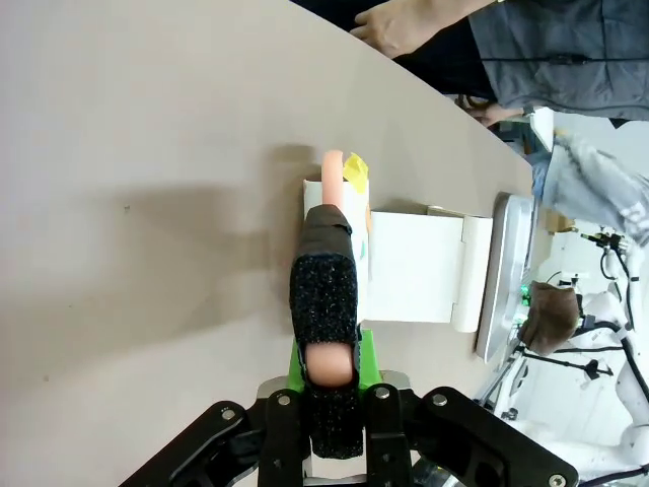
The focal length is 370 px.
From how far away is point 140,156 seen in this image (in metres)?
0.156

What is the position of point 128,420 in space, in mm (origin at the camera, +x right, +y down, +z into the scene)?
(-115, 89, 171)

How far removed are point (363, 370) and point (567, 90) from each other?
1.719 feet

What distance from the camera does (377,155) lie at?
308 millimetres

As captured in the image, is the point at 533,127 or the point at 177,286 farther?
the point at 533,127

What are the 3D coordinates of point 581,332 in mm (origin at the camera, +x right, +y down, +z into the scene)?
(664, 186, 807)

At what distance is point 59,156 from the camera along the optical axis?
12.4cm

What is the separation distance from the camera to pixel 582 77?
1.232 feet

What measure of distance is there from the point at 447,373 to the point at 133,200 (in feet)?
1.889

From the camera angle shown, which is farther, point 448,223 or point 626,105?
point 626,105

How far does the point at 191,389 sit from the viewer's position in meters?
0.203

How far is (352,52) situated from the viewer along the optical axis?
0.256 metres

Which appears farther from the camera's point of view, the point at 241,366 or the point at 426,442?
the point at 241,366

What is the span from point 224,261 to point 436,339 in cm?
39.0

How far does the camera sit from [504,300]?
0.870 meters

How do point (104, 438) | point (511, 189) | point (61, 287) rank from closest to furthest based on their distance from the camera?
point (61, 287) < point (104, 438) < point (511, 189)

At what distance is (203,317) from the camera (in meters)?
0.203

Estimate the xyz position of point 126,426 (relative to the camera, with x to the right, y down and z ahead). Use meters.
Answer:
(-0.116, 0.093, 0.170)

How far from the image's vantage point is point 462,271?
320 millimetres

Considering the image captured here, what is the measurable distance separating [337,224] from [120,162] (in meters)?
0.109

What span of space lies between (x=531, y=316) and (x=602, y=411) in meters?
3.460

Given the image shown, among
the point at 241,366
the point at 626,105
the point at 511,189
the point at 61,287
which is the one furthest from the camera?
the point at 511,189

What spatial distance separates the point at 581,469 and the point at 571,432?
3.296 meters
